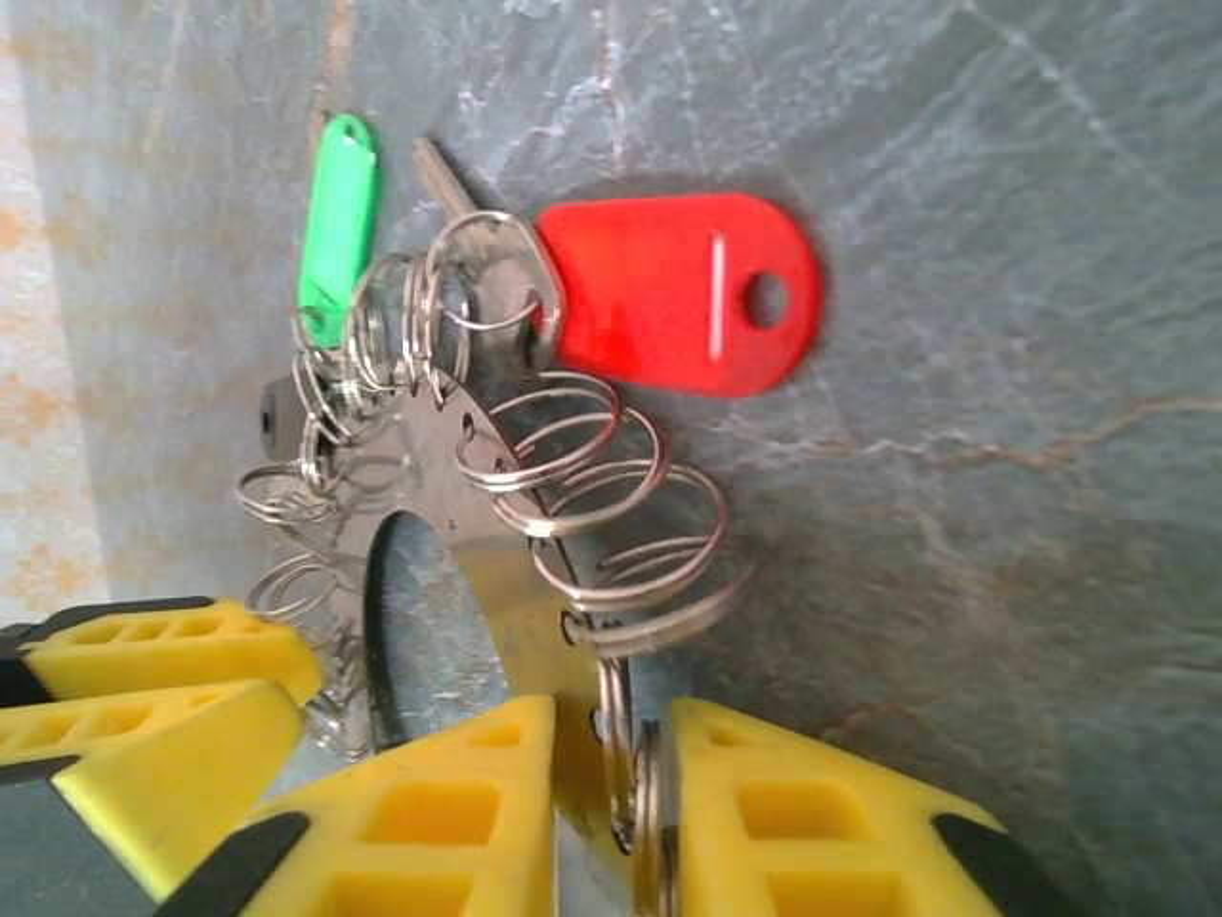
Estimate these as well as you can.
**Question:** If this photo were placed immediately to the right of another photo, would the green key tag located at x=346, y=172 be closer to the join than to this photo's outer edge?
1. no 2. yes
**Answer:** 2.

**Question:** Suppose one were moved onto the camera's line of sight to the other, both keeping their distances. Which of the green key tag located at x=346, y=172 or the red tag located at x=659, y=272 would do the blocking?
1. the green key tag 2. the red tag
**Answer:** 2.

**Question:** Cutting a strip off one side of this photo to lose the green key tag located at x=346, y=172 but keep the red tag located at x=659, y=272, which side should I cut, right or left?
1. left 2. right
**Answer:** 1.

